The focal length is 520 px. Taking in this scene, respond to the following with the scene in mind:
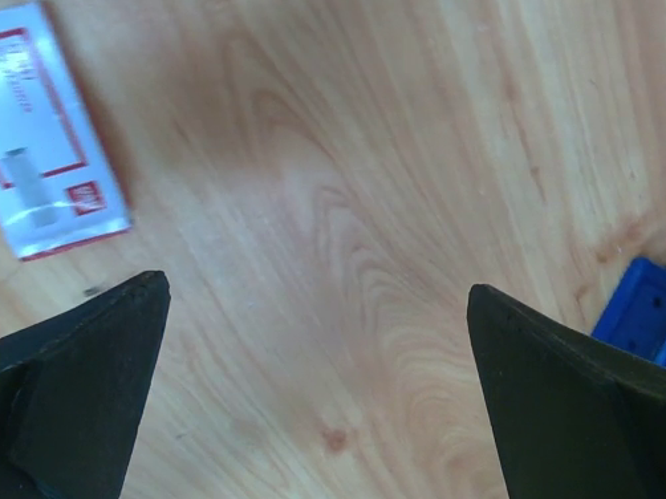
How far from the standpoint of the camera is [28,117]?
0.15m

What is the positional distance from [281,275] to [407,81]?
0.09m

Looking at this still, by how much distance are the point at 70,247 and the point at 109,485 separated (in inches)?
3.42

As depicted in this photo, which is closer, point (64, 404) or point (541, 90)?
point (64, 404)

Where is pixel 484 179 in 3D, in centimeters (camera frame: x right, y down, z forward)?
(6.2, -2.9, 21.3)

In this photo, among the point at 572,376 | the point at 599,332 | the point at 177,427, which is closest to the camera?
the point at 572,376

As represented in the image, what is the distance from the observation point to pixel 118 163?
17.4cm

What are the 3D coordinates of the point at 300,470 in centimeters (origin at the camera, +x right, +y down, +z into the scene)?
(-1.7, 11.1, 26.4)

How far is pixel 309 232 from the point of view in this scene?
0.671ft

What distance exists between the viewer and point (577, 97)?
207mm

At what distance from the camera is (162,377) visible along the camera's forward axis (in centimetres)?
21.8

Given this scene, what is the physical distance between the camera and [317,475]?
0.880ft

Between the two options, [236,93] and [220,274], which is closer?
[236,93]

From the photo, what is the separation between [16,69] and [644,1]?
0.722ft

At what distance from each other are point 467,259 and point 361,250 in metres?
0.05

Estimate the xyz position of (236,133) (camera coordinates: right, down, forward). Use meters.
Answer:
(-0.034, -0.041, 0.180)

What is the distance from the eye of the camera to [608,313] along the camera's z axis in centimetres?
26.4

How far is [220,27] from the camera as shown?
163mm

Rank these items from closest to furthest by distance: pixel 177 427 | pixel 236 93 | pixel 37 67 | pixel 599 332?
pixel 37 67
pixel 236 93
pixel 177 427
pixel 599 332

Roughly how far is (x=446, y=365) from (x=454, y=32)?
0.501 ft

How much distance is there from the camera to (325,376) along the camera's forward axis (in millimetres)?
239

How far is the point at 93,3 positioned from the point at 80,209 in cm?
6.4

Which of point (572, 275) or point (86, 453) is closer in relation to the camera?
point (86, 453)
